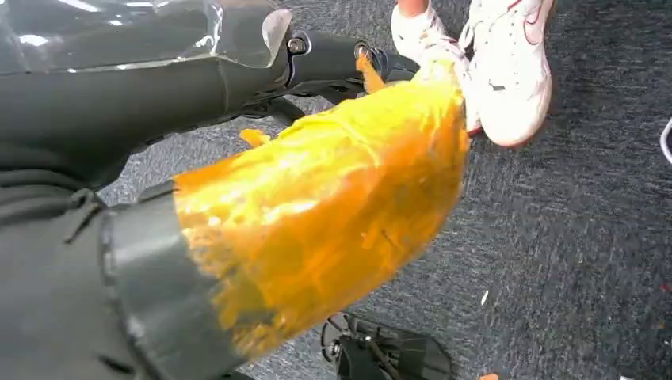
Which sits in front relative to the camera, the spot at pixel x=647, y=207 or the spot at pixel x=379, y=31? The spot at pixel x=647, y=207.
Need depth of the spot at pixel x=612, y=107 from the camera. Roughly 21.8 inches.
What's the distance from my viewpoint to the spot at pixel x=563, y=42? Roughly 24.0 inches.
